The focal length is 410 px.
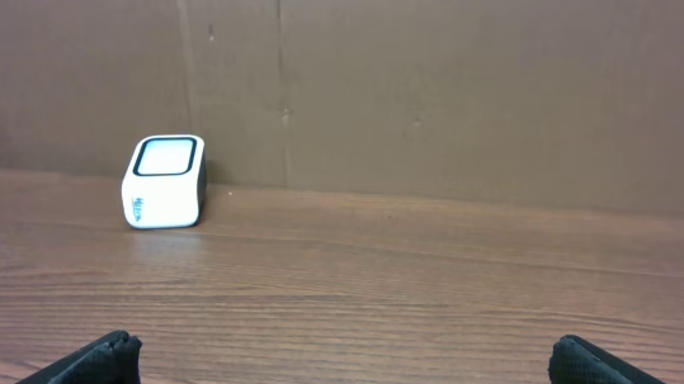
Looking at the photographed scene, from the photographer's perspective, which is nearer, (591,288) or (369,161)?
(591,288)

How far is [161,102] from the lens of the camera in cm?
63.1

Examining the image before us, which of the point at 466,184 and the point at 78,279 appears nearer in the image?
the point at 78,279

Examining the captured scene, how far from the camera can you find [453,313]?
38.2cm

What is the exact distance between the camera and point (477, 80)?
1.808 feet

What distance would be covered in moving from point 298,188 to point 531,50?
15.00 inches

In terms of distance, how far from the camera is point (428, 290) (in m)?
0.413

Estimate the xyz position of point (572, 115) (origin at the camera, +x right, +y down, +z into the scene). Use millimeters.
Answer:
(314, -103, 550)

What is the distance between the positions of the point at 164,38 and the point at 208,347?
45.0cm

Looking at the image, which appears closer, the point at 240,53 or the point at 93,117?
the point at 240,53

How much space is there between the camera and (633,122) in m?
0.543

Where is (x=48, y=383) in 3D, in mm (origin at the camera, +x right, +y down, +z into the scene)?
(-47, 31, 67)

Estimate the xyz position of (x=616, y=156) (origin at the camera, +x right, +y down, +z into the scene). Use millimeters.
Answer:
(385, -50, 563)

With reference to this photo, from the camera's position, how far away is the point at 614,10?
49.6 centimetres

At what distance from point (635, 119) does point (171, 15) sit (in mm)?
647

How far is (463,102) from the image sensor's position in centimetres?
56.5

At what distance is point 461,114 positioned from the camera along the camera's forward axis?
0.573m

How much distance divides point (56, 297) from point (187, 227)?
0.533 feet

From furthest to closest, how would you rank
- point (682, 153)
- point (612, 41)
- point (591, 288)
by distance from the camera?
point (682, 153), point (612, 41), point (591, 288)

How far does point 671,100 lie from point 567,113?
129 millimetres

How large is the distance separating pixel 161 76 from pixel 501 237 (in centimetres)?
53.0

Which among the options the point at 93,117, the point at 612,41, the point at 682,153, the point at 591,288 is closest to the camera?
the point at 591,288

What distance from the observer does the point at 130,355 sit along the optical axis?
3.52 inches
